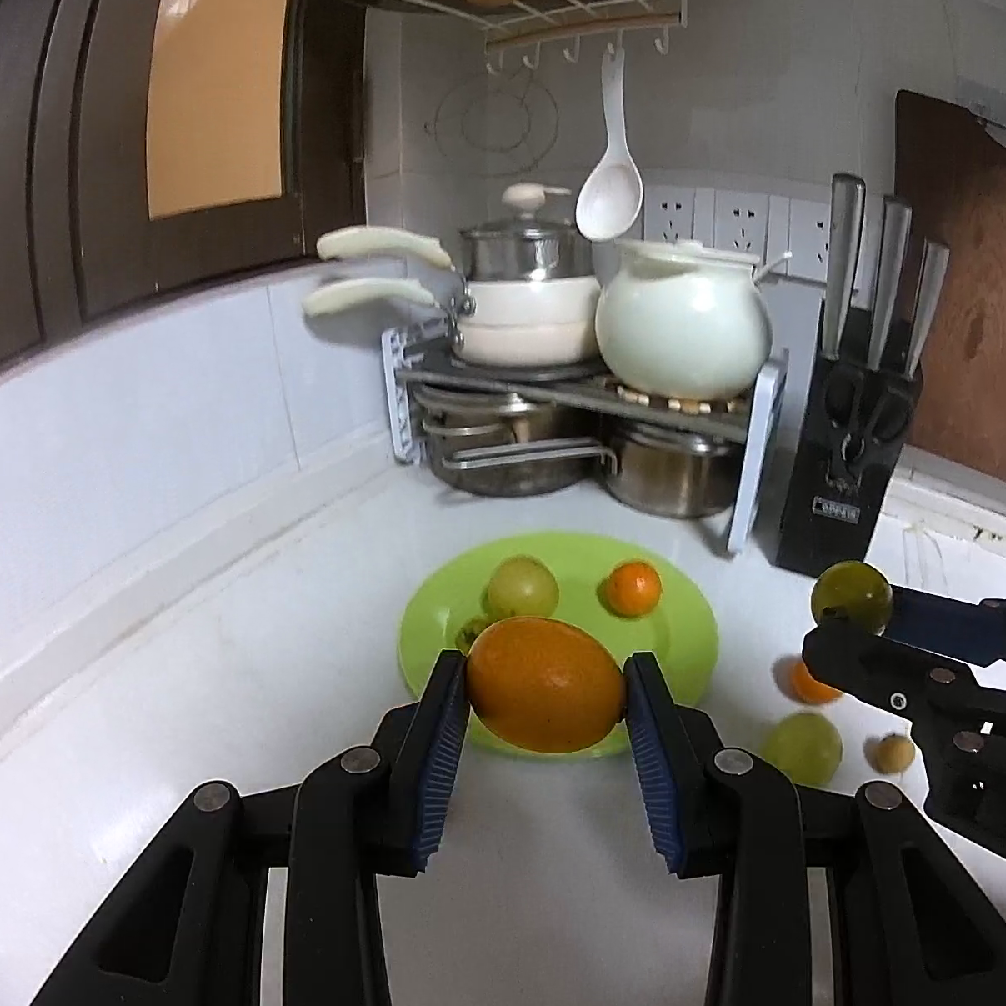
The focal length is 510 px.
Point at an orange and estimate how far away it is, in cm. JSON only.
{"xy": [544, 685], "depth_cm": 10.5}
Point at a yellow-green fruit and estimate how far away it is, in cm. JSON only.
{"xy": [850, 588], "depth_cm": 13.7}
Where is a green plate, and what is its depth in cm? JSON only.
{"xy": [678, 629], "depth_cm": 35.1}
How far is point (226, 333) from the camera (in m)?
0.371
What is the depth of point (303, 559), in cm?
44.2
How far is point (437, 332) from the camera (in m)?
0.558
